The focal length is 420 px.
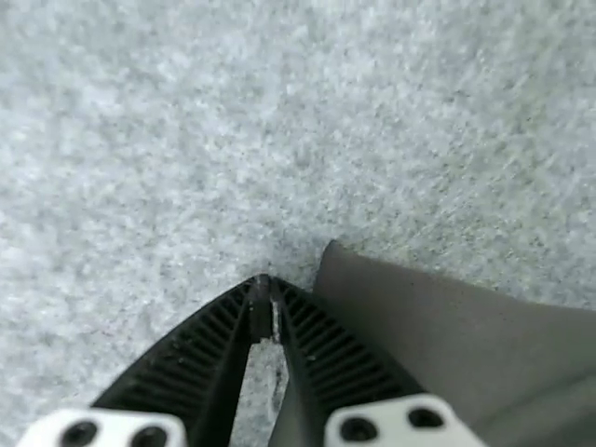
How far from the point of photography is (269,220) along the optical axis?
0.361 feet

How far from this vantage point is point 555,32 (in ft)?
0.34

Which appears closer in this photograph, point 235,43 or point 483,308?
point 235,43

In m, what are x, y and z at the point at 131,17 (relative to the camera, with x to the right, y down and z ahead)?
(-0.035, -0.045, 0.095)

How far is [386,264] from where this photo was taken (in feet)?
0.38

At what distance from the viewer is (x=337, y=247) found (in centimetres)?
11.4

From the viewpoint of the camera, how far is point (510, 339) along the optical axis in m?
0.12

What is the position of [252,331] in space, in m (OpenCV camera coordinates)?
(-0.009, 0.029, 0.110)

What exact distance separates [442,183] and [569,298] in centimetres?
5.4

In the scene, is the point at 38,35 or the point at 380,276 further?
the point at 380,276

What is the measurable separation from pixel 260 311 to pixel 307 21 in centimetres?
7.2

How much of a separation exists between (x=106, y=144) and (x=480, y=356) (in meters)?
0.12

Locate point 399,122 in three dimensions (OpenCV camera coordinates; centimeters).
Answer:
(2.8, -2.4, 10.6)

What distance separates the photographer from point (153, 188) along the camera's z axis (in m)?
0.10

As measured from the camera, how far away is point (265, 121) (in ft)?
0.34

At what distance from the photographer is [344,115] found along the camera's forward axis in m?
0.10

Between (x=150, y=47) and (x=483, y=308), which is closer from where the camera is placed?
(x=150, y=47)

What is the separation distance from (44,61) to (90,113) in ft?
0.05

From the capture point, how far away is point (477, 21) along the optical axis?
0.10 m

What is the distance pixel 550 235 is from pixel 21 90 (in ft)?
0.46

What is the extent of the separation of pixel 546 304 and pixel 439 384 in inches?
1.52
